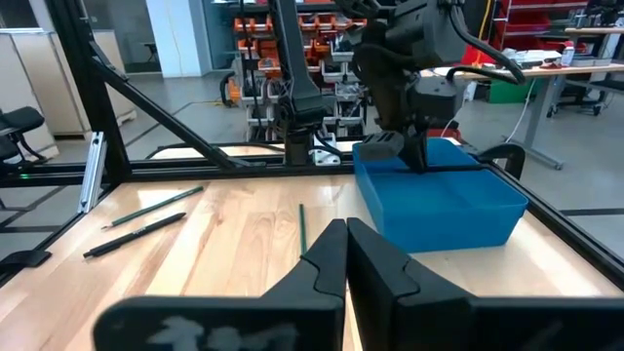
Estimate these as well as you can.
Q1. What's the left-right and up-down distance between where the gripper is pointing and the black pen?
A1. 0.291 meters left, then 0.185 meters down

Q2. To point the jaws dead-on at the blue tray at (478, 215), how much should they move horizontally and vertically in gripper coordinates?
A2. 0.190 meters right, then 0.124 meters down

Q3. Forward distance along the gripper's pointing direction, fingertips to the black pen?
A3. 0.276 meters

